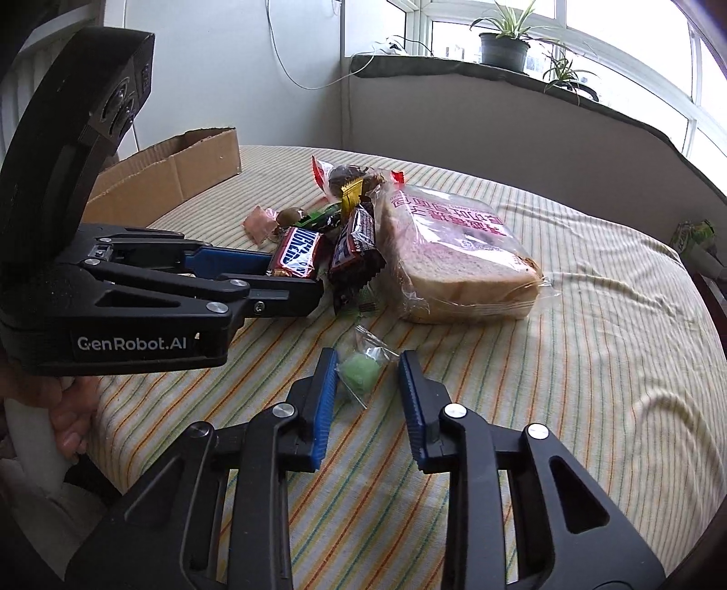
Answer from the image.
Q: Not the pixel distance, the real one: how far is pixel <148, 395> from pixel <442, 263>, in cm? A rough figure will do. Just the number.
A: 16
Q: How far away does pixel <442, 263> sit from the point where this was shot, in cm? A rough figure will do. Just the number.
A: 13
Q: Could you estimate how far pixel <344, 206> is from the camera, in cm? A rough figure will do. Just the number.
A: 17
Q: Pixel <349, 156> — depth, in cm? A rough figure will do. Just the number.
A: 35
